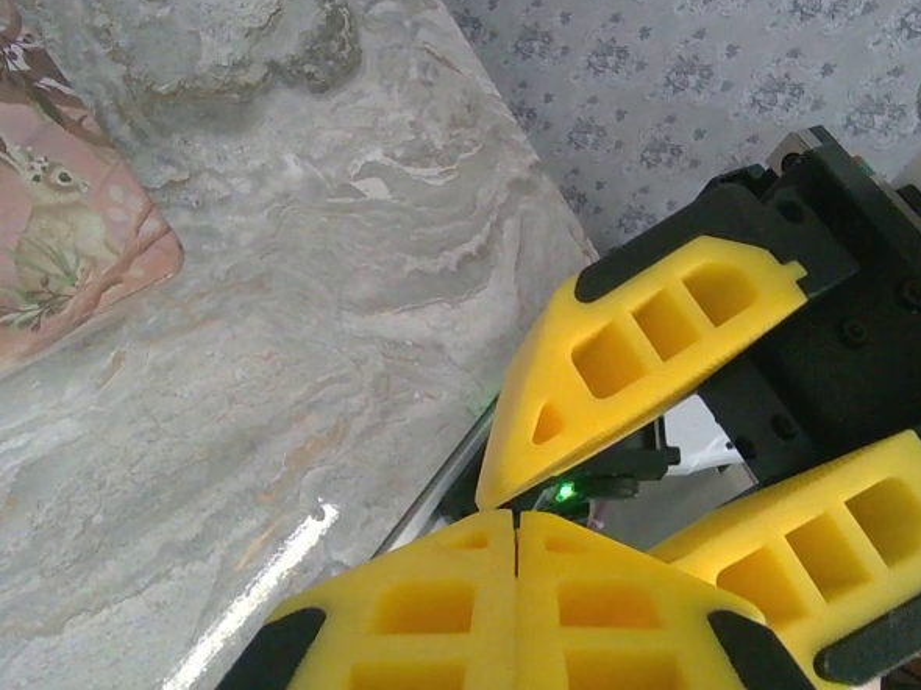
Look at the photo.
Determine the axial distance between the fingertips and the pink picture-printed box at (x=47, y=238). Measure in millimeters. 176 mm
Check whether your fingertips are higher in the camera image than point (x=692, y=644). yes
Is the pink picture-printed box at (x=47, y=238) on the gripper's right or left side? left
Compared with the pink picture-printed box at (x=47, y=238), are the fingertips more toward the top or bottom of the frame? bottom
